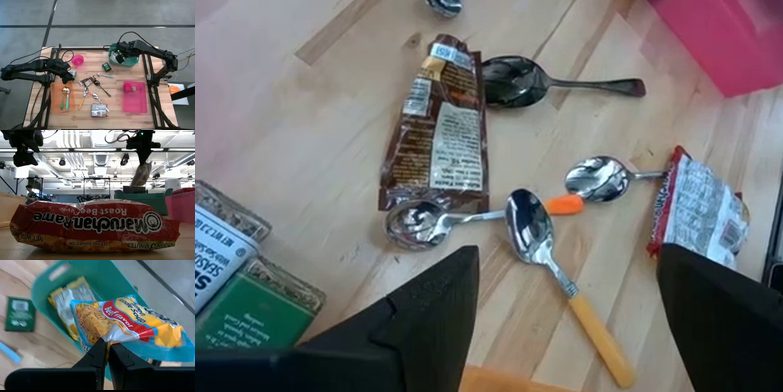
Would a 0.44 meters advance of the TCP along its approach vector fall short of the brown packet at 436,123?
no
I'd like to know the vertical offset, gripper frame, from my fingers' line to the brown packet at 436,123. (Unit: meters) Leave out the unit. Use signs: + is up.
0.001
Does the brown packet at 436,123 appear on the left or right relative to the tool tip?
left
